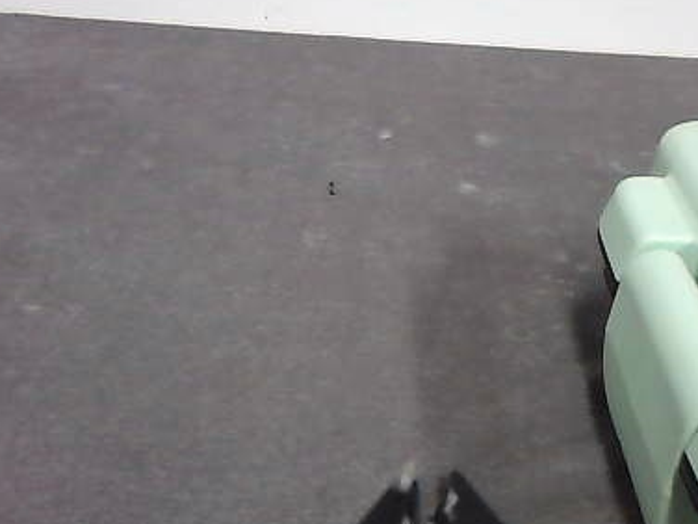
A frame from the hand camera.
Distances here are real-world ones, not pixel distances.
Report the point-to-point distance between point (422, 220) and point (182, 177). 0.131 meters
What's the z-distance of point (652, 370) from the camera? 0.237 meters
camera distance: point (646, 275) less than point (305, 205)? Yes
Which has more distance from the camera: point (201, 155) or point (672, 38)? Point (672, 38)
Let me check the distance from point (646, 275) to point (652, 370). 0.034 meters
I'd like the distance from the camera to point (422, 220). 0.433 meters
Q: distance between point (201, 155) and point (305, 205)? 0.083 meters
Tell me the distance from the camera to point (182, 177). 0.462 meters
